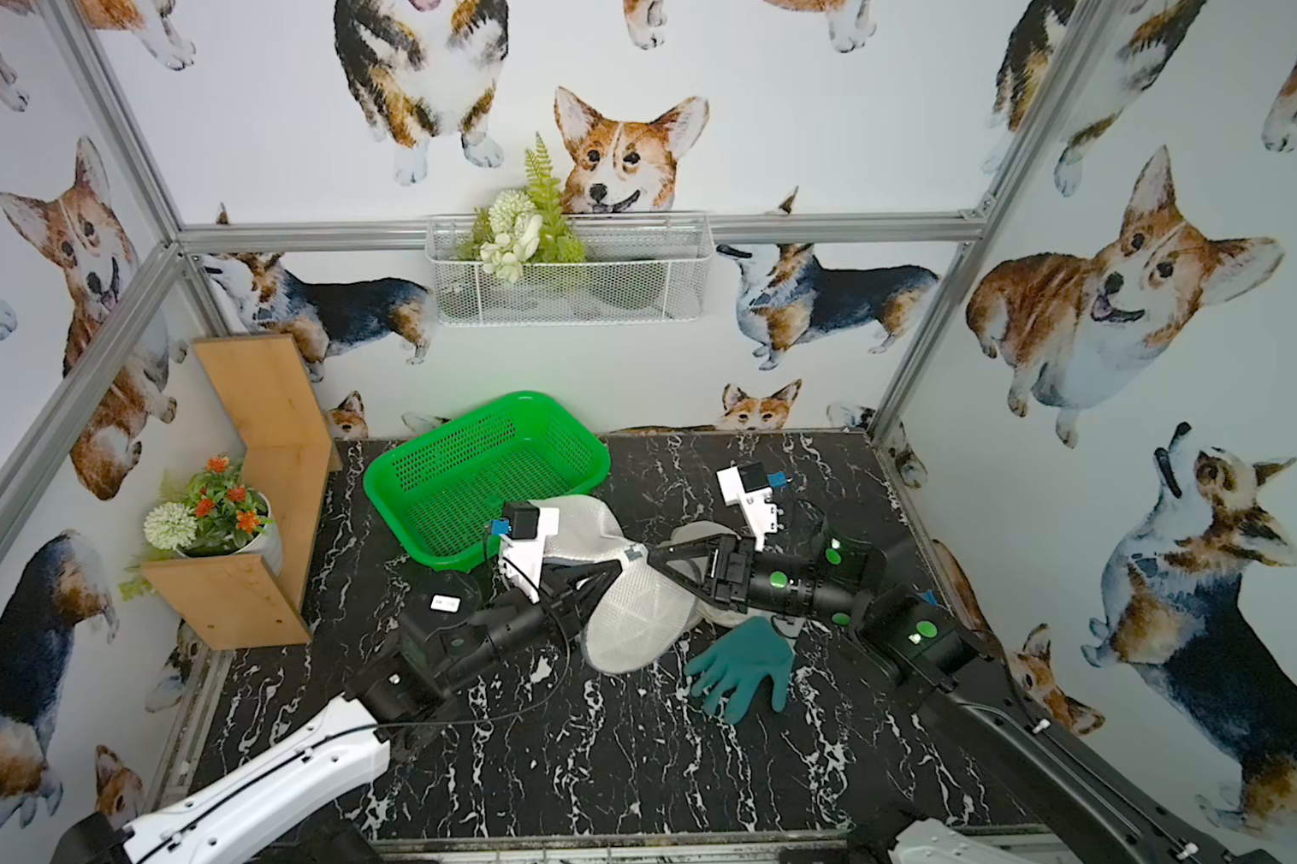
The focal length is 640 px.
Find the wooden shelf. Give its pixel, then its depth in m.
(232, 601), 0.853 m
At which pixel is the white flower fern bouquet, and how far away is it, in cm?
(515, 232), 80.9 cm
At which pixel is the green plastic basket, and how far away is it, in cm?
(440, 489), 115.3 cm
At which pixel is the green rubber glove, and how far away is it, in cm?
(754, 649), 94.5 cm
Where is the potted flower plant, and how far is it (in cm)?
(217, 512), 83.9 cm
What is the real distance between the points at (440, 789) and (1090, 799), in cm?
67.6
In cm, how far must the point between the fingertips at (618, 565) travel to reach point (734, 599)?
13.1
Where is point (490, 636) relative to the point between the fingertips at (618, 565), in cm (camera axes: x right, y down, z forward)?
-12.5, 5.7, -7.3
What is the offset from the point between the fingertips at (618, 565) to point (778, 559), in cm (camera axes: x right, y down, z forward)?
14.4, -1.4, -6.2
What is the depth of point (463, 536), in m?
1.086
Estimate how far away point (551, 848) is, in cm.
79.7
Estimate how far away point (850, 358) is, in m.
1.149
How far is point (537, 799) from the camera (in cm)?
82.8
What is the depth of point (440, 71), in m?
0.803
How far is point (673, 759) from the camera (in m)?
0.858
